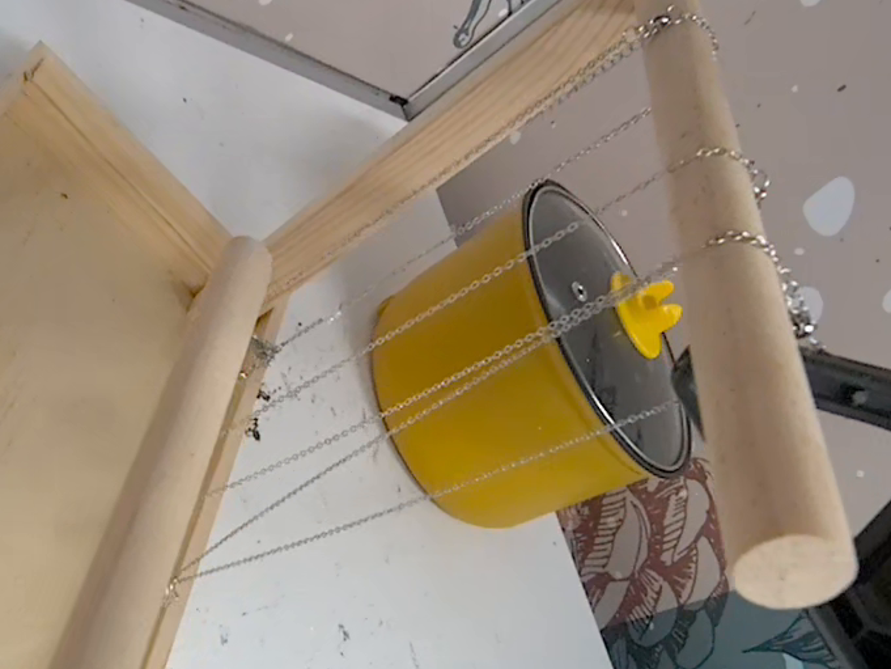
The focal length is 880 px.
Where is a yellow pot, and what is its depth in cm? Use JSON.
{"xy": [500, 389], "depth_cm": 45.9}
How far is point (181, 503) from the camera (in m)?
0.17
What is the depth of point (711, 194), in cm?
19.2
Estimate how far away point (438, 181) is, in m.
0.36
